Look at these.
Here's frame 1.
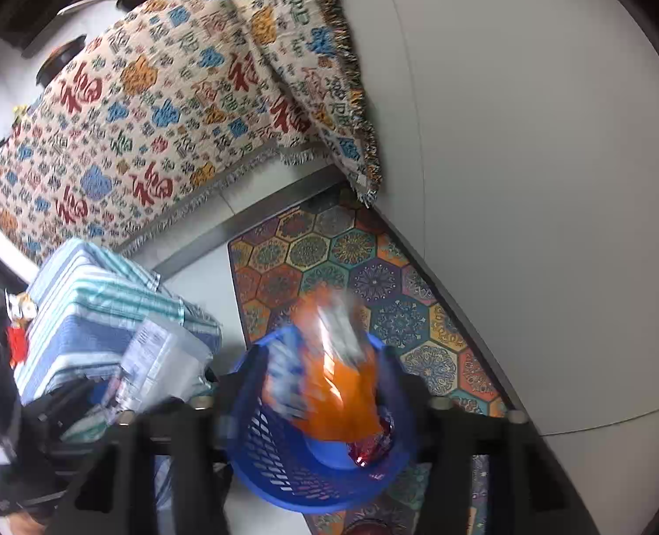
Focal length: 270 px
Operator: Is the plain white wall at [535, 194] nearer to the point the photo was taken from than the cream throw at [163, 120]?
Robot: yes
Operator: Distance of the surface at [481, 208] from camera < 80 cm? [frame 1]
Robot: yes
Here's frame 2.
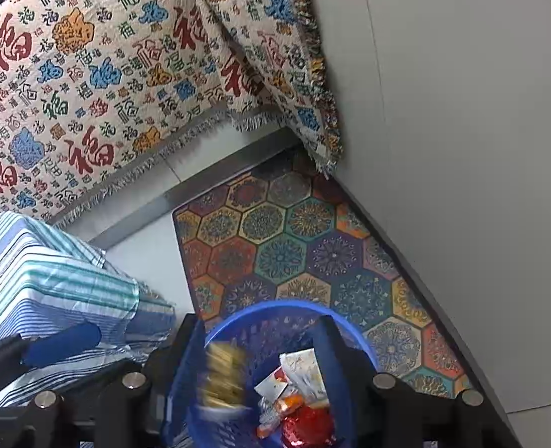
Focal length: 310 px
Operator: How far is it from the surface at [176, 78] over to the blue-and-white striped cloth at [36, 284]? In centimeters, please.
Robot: 55.3 cm
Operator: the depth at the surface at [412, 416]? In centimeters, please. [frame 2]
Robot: 6.1 cm
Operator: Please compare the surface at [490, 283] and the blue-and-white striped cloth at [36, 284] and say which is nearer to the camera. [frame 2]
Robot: the blue-and-white striped cloth at [36, 284]
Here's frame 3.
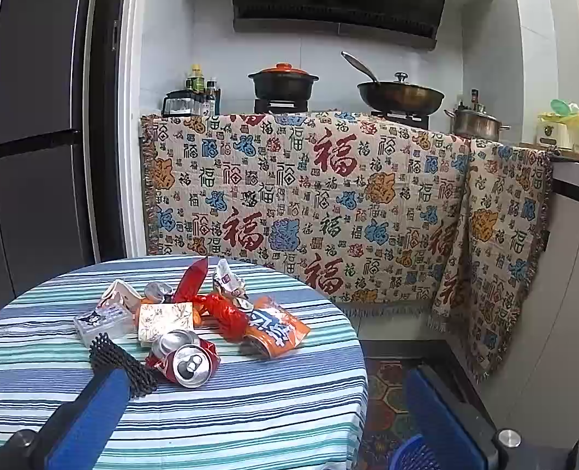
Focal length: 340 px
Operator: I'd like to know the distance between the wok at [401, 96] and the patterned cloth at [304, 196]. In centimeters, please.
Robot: 51.8 cm
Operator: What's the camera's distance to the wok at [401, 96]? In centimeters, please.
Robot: 103.2 cm
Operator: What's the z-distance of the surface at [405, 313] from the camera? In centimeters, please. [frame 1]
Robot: 57.6 cm
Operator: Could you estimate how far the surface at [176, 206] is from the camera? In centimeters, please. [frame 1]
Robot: 66.2 cm
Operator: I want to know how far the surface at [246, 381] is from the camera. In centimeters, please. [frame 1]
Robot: 8.1 cm
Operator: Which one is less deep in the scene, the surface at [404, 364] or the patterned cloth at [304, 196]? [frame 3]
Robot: the patterned cloth at [304, 196]
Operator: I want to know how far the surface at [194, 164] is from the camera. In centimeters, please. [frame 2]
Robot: 83.8 cm
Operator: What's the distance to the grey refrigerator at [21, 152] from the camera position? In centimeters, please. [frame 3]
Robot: 84.1 cm
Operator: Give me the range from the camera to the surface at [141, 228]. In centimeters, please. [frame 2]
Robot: 90.5 cm
